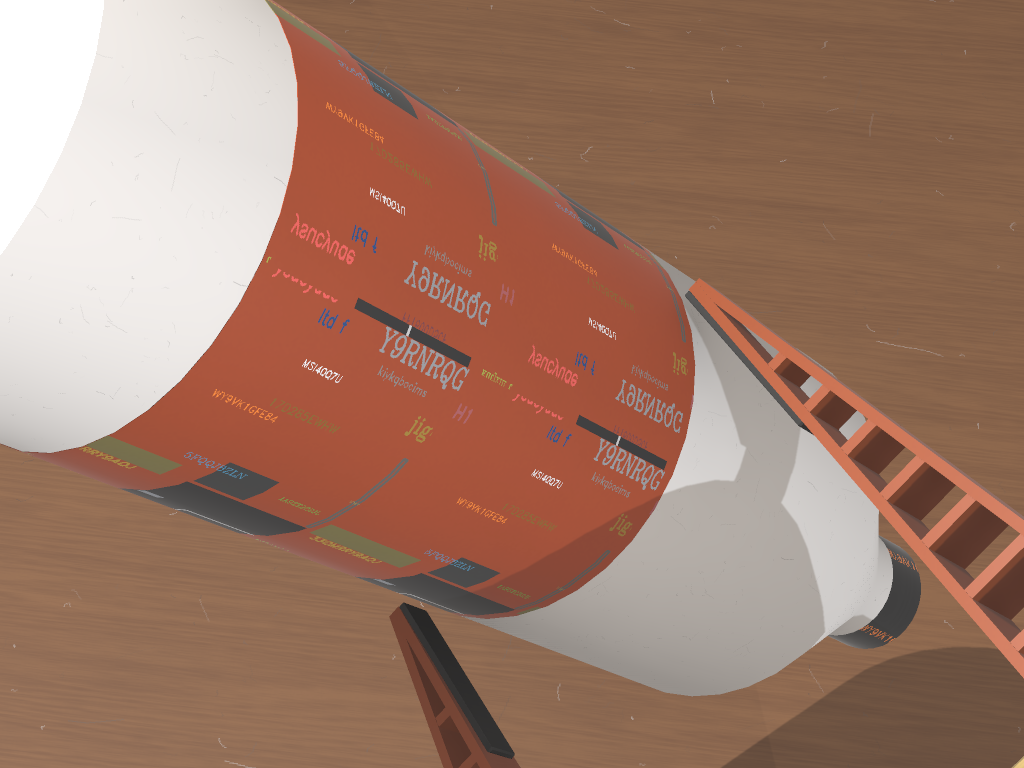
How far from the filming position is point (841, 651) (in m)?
0.635

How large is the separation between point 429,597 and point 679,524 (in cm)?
5.2

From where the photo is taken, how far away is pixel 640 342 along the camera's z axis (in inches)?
14.87

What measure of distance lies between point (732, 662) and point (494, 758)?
0.240 feet

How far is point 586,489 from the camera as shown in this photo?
372 millimetres

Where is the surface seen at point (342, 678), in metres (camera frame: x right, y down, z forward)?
(-0.054, 0.093, 0.626)

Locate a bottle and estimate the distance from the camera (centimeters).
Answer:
[399,353], 32.9 centimeters

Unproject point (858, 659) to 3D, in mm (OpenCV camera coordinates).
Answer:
(111, 88, 634)

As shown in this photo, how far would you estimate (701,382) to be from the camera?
39.3cm

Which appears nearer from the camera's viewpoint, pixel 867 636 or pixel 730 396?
pixel 730 396

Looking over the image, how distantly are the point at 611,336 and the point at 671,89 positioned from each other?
448 mm

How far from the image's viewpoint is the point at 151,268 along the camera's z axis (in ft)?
0.955

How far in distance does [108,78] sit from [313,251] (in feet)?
0.152

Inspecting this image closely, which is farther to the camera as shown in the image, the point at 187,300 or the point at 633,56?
the point at 633,56

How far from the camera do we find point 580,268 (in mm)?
367

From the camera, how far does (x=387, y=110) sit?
33.3 centimetres

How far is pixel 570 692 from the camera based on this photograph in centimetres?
62.4

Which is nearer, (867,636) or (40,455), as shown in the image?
(40,455)
